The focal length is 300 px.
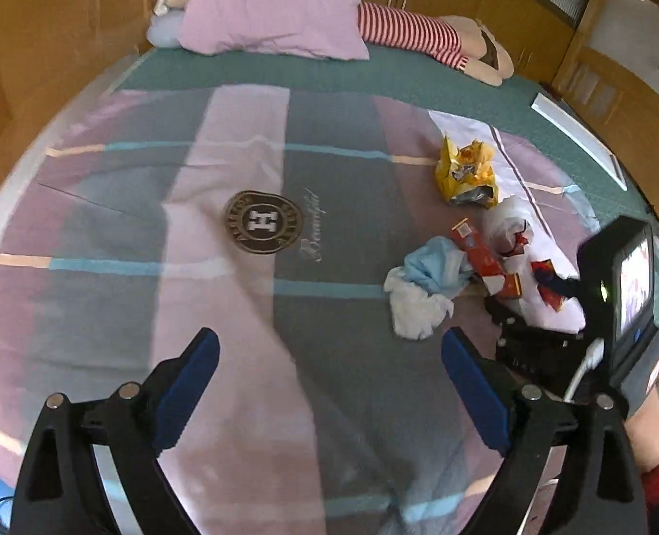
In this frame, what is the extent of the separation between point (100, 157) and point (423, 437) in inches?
19.98

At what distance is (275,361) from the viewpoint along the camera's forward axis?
226 mm

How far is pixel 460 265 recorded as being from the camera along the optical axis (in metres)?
0.26

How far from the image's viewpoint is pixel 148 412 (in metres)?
0.07

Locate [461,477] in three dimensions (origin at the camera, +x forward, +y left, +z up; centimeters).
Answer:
(19.0, -11.3, -18.4)

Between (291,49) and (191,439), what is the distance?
74.8 cm

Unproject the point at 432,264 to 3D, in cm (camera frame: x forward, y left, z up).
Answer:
(26.3, -9.5, 0.2)

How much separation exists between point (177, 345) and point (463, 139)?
21.41 inches

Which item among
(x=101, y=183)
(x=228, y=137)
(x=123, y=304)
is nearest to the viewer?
(x=123, y=304)

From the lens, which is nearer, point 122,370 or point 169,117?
point 122,370

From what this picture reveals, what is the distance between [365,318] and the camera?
0.859ft

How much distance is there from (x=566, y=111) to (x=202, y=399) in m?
1.67

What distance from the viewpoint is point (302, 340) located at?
0.24 meters

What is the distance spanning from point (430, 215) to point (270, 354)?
0.25m

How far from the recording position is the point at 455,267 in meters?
0.26

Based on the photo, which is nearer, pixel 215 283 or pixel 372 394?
pixel 372 394

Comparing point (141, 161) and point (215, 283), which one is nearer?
point (215, 283)

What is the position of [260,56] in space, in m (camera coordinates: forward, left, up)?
(0.549, 0.161, 0.488)

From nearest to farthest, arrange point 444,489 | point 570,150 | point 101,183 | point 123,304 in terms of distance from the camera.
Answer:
1. point 444,489
2. point 123,304
3. point 101,183
4. point 570,150

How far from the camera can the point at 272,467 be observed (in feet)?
0.59

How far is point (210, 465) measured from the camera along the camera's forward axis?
17.2 cm

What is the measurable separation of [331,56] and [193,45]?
345 mm

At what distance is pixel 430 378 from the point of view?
0.24m
